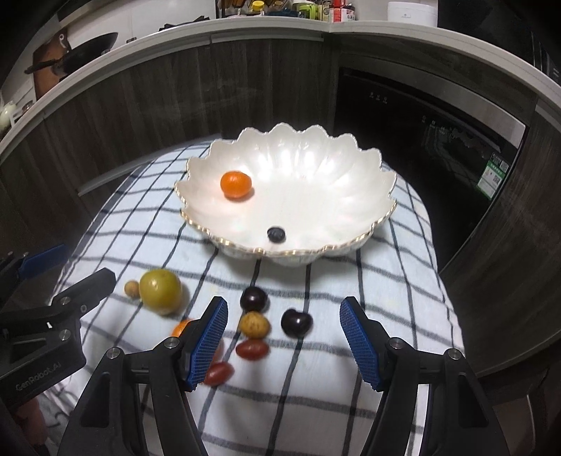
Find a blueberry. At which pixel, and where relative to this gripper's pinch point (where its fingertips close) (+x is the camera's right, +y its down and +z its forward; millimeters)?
(276, 234), offset (-10, -46, 121)

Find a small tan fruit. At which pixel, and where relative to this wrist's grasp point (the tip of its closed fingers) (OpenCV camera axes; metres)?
(132, 289), offset (-0.177, 0.019, 0.072)

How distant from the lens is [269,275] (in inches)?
9.36

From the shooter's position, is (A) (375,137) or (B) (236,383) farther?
(A) (375,137)

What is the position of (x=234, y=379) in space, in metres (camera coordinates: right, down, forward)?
(-0.045, 0.122, 0.162)

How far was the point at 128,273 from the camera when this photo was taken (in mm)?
232

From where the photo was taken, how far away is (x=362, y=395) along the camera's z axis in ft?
0.483

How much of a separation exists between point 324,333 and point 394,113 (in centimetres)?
54.1

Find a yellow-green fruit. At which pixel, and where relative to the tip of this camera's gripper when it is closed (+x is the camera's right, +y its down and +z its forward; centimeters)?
(160, 290), offset (-11.9, 1.0, 5.0)

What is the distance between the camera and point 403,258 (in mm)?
240

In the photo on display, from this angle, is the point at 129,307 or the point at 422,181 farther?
the point at 422,181

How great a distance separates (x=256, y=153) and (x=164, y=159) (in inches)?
9.60

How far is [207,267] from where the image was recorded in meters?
0.243

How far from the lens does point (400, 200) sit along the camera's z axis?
312 mm

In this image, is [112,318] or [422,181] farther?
[422,181]

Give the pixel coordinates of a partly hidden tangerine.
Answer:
(180, 328)

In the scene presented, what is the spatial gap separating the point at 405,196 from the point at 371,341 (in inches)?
12.75

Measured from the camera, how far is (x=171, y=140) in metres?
0.566

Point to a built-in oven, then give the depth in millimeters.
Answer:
(421, 123), 368 millimeters

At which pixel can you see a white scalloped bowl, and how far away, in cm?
[316, 165], 34.9 cm

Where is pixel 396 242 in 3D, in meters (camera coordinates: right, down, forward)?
(0.147, 0.000, 0.257)

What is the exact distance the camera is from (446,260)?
42.6cm

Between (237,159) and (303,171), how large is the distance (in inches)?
4.48
